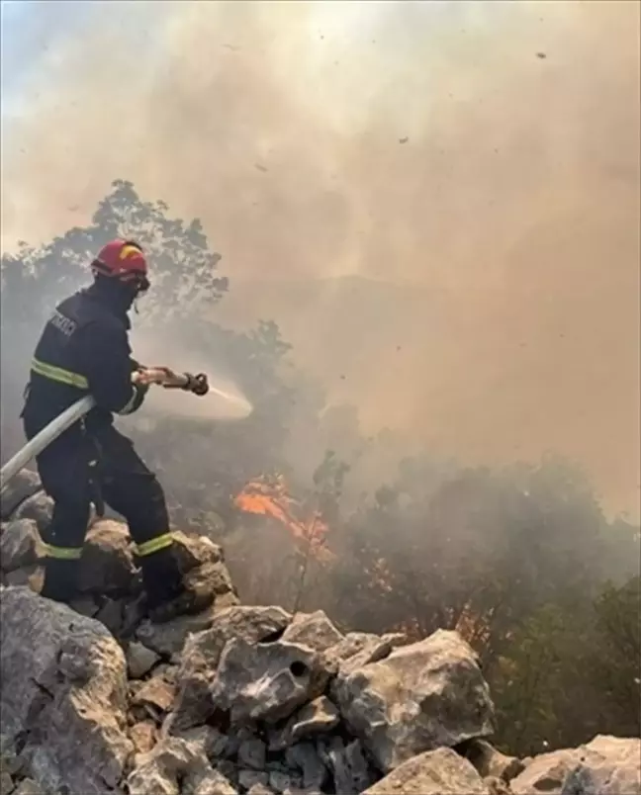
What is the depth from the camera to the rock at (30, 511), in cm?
502.3
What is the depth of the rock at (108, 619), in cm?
443.4
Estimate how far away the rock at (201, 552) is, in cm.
468.4
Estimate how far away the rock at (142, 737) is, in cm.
364.6
